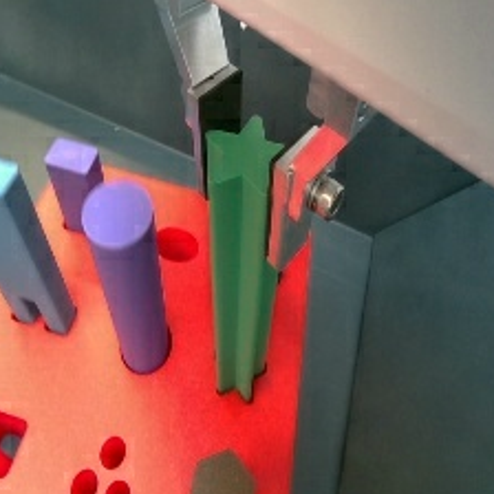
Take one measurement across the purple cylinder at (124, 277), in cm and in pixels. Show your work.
Physical span ≈ 2.8 cm
Edges: (103, 280), (160, 273)
Span in pixels = √((160 - 103)² + (280 - 273)²) = 57 px
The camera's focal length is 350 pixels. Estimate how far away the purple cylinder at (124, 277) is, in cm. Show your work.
Distance from the camera = focal length × physical span / span in pixels = 350 × 2.8 / 57 = 17.2 cm
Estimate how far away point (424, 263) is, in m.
0.30
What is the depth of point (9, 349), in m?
0.23
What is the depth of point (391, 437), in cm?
24.4
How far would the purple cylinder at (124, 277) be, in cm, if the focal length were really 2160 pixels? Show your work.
Distance from the camera = focal length × physical span / span in pixels = 2160 × 2.8 / 57 = 106.1 cm
